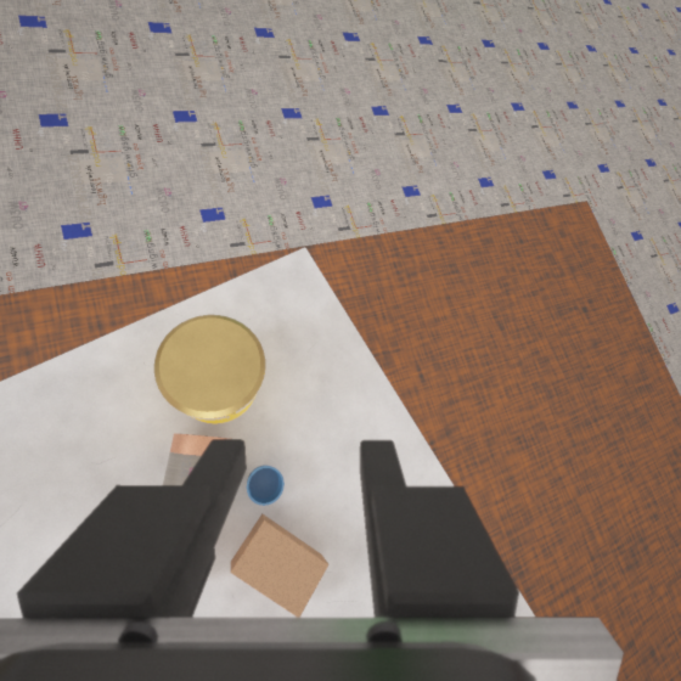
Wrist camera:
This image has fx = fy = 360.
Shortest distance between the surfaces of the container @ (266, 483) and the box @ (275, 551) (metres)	0.010m
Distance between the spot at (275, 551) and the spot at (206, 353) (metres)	0.180m
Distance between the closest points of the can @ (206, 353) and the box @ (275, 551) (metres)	0.090m
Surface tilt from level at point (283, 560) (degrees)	0 deg
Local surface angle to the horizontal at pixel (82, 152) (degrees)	0 deg
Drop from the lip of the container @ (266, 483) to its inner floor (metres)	0.020m
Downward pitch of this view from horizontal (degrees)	68 deg
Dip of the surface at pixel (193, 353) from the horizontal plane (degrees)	0 deg
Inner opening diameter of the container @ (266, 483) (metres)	0.029m
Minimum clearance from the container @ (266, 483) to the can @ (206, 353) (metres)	0.049m
